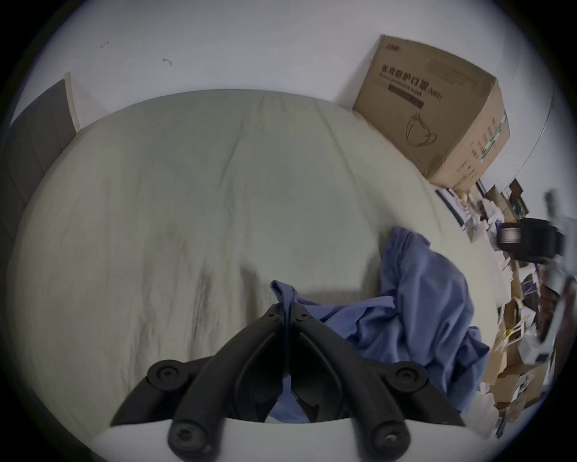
**the depth at the spot at pixel (244, 200)?**
About 0.205 m

**Tell me the distance between the camera and the spot at pixel (250, 285).**
About 0.153 m

**From the camera's point of view, is the spot at pixel (323, 318) or the spot at pixel (166, 231) farther away?**
The spot at pixel (166, 231)

